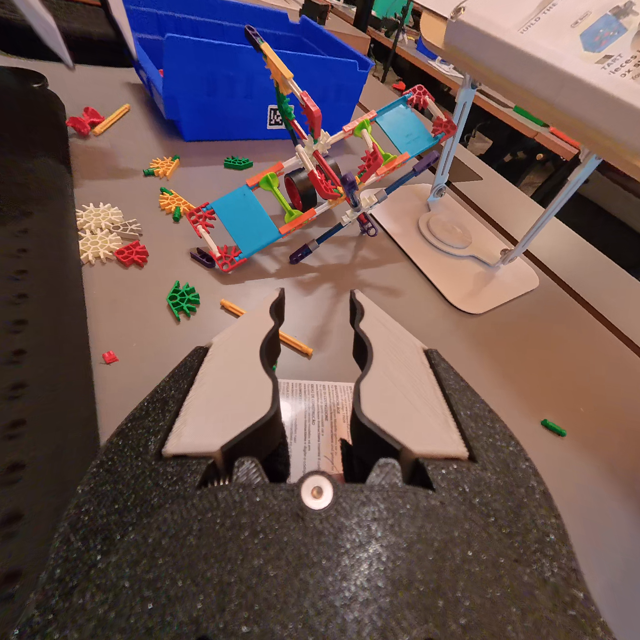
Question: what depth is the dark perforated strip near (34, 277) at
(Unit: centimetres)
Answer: 18.3 cm

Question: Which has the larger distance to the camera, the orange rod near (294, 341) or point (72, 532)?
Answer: The orange rod near (294, 341)

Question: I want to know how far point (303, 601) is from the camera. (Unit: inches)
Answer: 1.5 in

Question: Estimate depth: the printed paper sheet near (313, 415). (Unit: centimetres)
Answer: 17.6 cm

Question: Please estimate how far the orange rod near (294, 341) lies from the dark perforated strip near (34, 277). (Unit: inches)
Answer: 7.2 in

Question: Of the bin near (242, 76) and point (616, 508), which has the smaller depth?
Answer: Point (616, 508)

